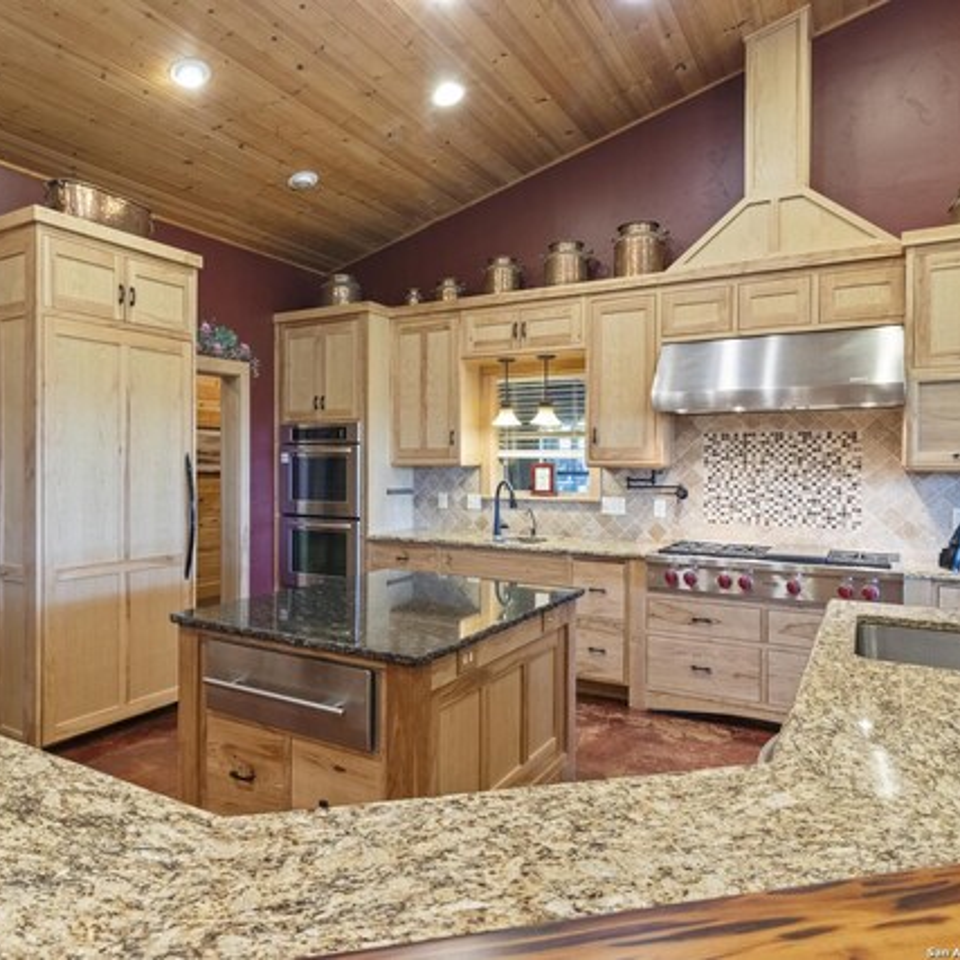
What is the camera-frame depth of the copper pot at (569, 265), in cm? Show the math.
Edges: (566, 239), (566, 285)
Physical size across the line of sight ~ 28.0 cm
Apparent size = 285 - 239 = 46 px
Focal length ~ 750 px
Distance from the camera = focal length * physical size / apparent size = 750 * 28.0 / 46 = 456.5 cm
